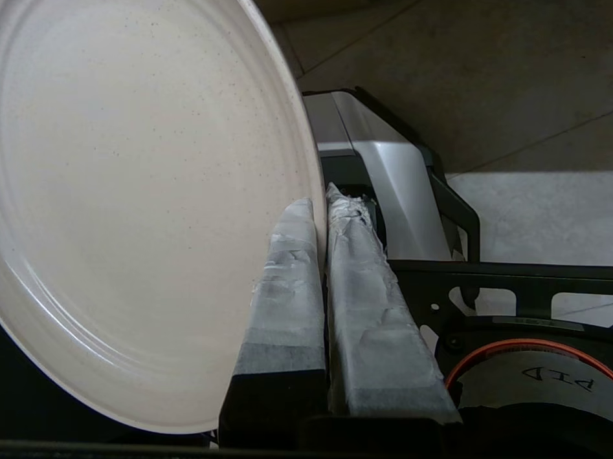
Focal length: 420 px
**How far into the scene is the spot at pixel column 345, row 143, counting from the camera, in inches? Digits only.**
27.2

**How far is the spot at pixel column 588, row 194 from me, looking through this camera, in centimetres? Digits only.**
77.9

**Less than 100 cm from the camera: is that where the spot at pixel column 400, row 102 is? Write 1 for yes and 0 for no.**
1

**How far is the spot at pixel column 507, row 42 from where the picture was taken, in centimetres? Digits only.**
75.7

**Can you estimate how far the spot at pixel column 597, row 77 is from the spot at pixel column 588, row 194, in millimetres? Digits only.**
205

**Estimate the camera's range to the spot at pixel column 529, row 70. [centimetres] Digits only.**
75.7

